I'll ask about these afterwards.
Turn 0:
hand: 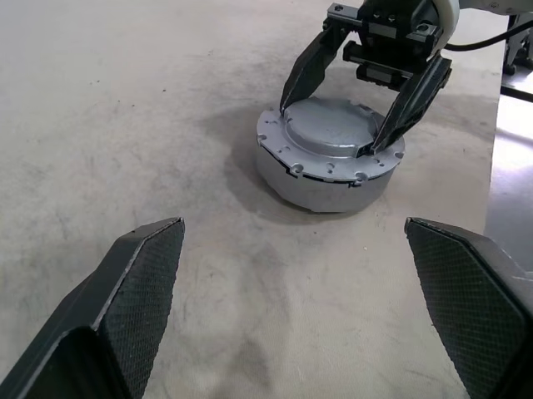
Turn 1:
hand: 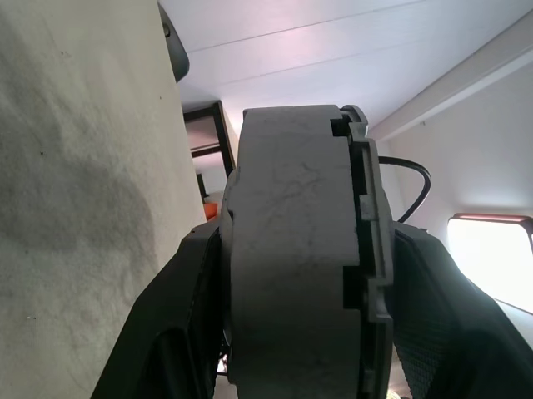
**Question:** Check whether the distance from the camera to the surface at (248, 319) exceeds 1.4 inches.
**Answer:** yes

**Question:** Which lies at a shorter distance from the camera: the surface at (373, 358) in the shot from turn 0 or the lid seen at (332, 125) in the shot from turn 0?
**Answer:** the surface at (373, 358) in the shot from turn 0

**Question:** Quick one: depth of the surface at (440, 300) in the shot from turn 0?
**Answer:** 3.3 inches

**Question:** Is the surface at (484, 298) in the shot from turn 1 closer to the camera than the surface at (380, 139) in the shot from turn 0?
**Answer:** yes

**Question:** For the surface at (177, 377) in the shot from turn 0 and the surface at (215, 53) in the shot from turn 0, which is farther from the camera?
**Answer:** the surface at (215, 53) in the shot from turn 0

